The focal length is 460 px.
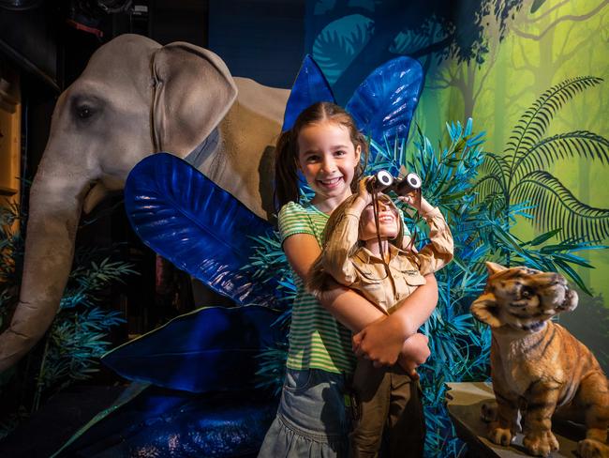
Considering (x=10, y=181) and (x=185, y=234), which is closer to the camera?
(x=185, y=234)

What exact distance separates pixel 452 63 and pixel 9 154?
7.12 ft

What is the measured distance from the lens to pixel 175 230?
1.66 metres

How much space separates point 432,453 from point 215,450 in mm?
753

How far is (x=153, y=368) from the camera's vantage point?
1.61 meters

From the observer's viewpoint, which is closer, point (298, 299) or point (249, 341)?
point (298, 299)

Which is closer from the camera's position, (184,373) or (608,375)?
(608,375)

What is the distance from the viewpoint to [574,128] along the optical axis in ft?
4.94

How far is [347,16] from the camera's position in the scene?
2096mm

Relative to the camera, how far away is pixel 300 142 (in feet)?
3.19

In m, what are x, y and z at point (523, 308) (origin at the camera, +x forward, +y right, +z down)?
(0.75, 0.36, 0.13)

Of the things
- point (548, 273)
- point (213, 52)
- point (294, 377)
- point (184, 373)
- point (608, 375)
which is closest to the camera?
point (548, 273)

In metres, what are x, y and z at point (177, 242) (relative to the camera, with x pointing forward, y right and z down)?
(1.66, -0.46, 0.05)

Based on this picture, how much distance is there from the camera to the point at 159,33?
2131 millimetres

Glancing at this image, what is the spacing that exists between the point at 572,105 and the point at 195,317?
1460 millimetres

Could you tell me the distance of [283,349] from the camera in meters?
1.63

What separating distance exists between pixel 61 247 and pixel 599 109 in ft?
6.60

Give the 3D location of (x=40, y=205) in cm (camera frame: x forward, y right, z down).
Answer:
(188, -108, -10)

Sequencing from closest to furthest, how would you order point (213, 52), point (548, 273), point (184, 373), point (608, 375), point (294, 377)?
point (548, 273)
point (294, 377)
point (608, 375)
point (184, 373)
point (213, 52)

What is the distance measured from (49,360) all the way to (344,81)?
1939 mm

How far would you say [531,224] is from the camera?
1736mm

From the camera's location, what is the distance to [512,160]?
1.87 m

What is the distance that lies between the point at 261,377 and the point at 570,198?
4.07 feet
